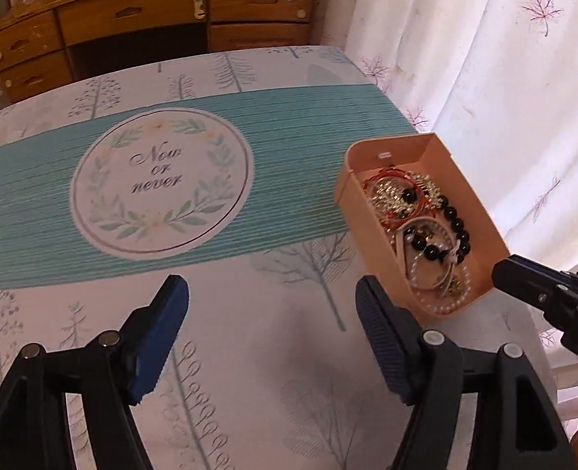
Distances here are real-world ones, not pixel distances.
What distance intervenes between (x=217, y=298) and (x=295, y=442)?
0.428ft

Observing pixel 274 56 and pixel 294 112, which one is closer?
pixel 294 112

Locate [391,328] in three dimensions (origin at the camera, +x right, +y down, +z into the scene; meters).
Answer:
(0.033, 0.031, 0.089)

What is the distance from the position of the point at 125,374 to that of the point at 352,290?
20.6 centimetres

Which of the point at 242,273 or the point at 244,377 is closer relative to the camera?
the point at 244,377

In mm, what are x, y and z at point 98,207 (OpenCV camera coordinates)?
(-190, -23, 250)

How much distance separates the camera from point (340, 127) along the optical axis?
34.8 centimetres

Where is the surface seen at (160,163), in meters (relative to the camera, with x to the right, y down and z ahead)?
(-0.137, -0.074, 0.287)

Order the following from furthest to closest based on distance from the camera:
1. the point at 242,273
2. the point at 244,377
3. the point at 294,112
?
the point at 294,112, the point at 242,273, the point at 244,377

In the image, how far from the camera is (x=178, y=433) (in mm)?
171

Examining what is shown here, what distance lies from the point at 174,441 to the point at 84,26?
1044mm

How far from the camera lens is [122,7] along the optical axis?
577 millimetres

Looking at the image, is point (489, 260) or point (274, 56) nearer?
point (489, 260)

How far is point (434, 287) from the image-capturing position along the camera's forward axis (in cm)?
24.4

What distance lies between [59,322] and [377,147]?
0.344 m

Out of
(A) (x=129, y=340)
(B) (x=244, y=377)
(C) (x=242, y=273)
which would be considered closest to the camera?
(A) (x=129, y=340)

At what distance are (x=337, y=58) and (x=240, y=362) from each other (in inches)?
18.95

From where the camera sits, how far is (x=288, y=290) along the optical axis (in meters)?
0.239

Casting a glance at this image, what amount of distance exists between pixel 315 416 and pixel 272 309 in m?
0.093

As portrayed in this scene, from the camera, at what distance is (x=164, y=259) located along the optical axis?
0.777 ft

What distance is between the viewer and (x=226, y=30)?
2.464ft

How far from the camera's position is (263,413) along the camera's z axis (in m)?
0.188

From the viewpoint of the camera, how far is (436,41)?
41.4 centimetres
